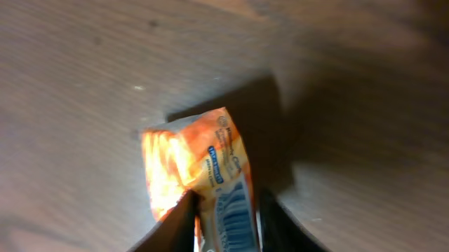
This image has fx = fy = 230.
Question: aim check on the orange packet, tolerance 1.3 cm
Answer: nope

